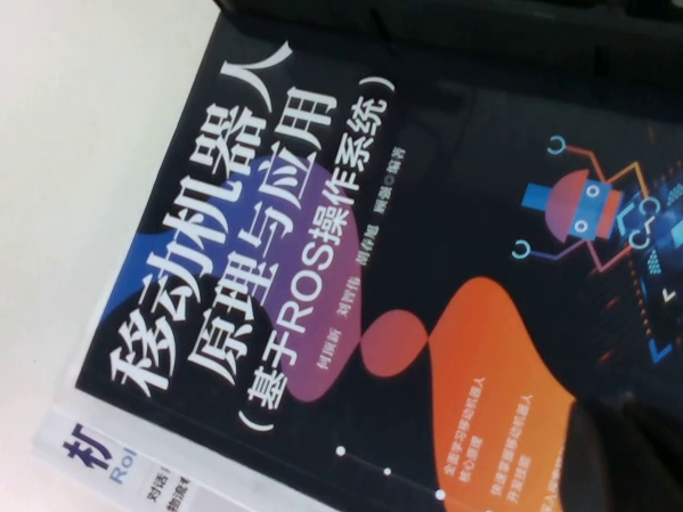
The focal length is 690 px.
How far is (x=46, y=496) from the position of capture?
1.042 ft

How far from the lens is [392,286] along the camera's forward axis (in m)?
0.250

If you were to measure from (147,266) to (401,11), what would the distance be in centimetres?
14.3

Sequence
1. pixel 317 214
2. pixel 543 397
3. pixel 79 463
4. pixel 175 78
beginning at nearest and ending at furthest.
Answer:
pixel 543 397
pixel 317 214
pixel 79 463
pixel 175 78

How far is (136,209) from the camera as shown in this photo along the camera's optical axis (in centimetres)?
34.7

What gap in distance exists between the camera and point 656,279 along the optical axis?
0.222 metres

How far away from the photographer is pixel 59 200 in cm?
36.9

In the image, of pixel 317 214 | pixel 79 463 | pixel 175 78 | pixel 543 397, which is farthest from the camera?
pixel 175 78

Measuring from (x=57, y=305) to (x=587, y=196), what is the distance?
257mm

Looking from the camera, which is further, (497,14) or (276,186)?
(276,186)

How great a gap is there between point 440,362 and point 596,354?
5.0 cm

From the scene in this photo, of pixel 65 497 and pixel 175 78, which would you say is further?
pixel 175 78

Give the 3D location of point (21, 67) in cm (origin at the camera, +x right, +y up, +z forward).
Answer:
(-18.3, 10.8, 40.1)

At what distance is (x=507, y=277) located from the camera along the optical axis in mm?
237

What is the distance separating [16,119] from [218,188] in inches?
7.00

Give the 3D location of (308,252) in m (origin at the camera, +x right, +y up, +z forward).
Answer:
(-0.013, 0.001, 0.265)

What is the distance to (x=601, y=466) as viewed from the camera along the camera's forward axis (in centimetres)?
9.4

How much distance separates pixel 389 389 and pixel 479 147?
9.3 centimetres

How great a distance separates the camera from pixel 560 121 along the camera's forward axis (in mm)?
242

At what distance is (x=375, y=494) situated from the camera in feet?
0.773

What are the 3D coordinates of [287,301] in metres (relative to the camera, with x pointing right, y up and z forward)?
(-0.020, -0.017, 0.262)

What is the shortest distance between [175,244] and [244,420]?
79mm

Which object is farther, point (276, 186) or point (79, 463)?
point (79, 463)
